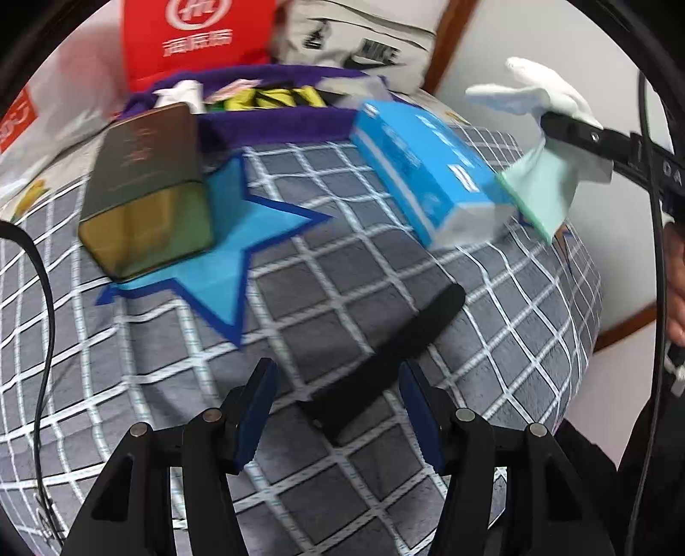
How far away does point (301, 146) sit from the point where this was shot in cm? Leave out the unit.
22.6
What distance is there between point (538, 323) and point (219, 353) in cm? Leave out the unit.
25.4
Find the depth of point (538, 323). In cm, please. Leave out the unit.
18.9
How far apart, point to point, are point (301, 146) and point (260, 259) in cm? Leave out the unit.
14.1
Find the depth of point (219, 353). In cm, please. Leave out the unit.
12.7
